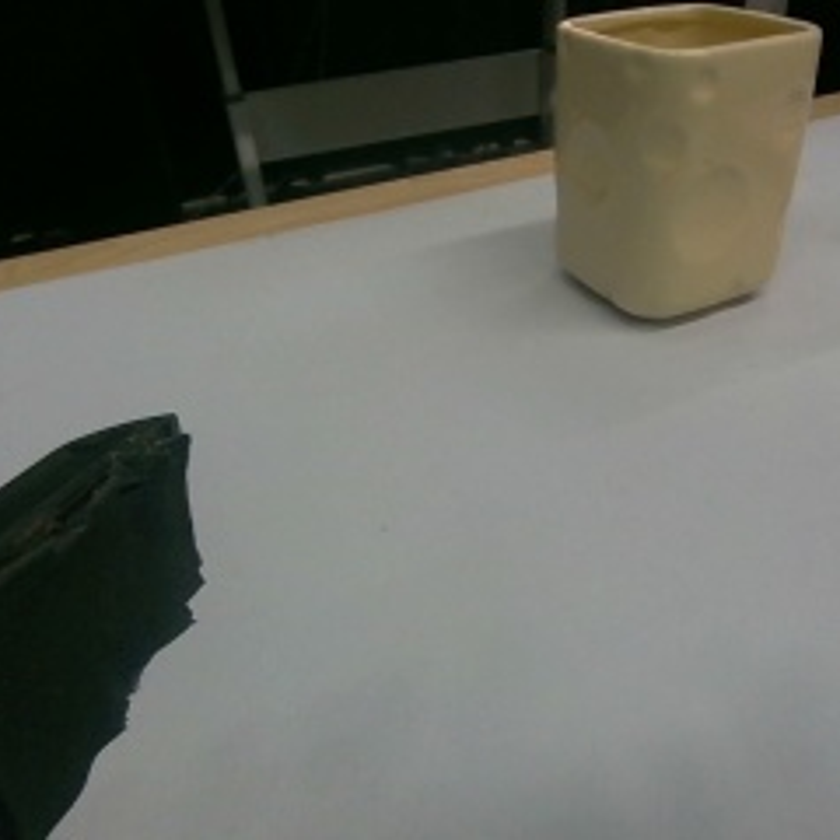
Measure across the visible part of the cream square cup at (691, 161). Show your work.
Real size ≈ 9.7 cm
Endpoints: (558, 154), (796, 167)
Size in the image = √((796 − 558)² + (167 − 154)²) = 238 px
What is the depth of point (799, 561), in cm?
22.2
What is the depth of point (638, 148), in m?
0.29
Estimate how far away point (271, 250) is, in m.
0.41
